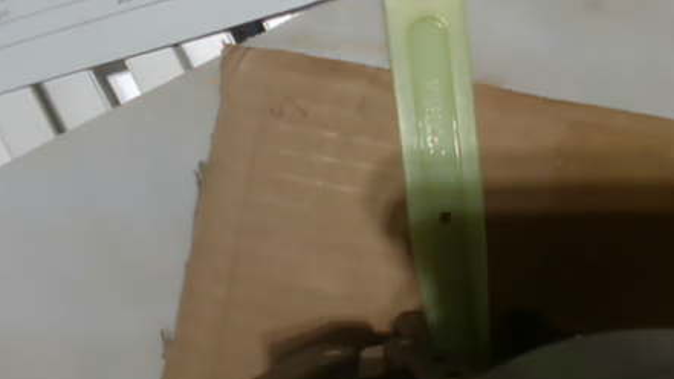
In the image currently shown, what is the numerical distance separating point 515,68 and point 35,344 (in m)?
0.17

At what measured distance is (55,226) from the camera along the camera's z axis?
0.22 m

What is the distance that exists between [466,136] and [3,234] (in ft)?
0.48

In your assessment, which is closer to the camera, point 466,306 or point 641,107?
point 466,306

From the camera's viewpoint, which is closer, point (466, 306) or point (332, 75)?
point (466, 306)

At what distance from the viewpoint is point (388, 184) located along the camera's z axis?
213 mm

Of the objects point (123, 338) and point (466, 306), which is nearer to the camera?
point (466, 306)

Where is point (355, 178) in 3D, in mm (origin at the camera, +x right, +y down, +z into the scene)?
(6, -4, 214)

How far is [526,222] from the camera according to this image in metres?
0.21

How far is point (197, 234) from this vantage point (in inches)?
8.53

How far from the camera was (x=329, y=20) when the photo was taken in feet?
0.72

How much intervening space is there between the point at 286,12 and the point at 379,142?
0.170 ft

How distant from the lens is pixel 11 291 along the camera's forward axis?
8.73 inches

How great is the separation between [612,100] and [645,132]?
0.01 meters

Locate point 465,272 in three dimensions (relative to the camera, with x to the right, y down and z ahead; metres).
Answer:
(0.036, 0.023, 0.193)

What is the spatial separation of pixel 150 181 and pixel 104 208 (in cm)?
1.7

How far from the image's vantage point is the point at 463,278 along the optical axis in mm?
192

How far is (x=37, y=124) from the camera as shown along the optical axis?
223 mm

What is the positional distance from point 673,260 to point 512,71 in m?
0.08

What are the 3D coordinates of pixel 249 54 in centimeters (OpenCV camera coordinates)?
(-2.7, -4.2, 21.5)

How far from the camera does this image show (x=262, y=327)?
21.6 centimetres
